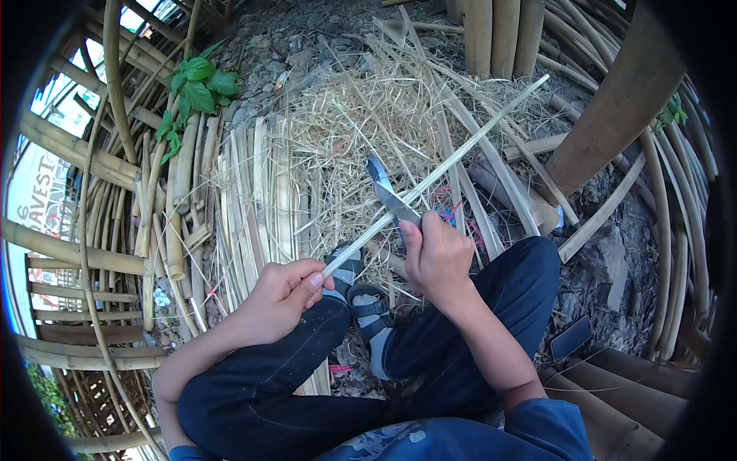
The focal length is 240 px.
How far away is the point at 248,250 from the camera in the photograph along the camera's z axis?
2.174 feet

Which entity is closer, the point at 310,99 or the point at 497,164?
the point at 497,164

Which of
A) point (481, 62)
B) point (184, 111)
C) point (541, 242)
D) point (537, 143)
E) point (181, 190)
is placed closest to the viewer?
point (541, 242)

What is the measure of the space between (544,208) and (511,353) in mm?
358

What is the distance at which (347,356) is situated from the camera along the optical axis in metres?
0.603

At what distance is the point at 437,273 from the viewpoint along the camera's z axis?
0.844 ft

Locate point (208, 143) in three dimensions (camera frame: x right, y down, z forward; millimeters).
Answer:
(-709, -419, 841)

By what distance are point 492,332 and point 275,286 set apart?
0.277m

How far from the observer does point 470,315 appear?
0.901 ft

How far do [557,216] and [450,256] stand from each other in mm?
407

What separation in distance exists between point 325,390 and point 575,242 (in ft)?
2.595

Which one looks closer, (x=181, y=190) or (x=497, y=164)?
(x=497, y=164)

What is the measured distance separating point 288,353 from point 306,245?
1.228 feet

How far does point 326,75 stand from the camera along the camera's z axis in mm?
700

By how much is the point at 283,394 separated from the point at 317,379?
368 millimetres

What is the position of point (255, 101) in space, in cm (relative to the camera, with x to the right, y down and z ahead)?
(-52.0, -64.0, 90.2)

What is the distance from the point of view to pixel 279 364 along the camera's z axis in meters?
0.291

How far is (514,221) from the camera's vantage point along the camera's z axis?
1.782ft

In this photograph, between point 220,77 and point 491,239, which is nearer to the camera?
point 491,239

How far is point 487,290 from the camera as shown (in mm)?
393

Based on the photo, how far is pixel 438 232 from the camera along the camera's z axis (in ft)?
0.834

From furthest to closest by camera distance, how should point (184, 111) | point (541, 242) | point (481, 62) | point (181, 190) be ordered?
point (184, 111) → point (181, 190) → point (481, 62) → point (541, 242)

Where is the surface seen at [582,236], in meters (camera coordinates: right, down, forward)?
(0.535, 0.000, 0.396)
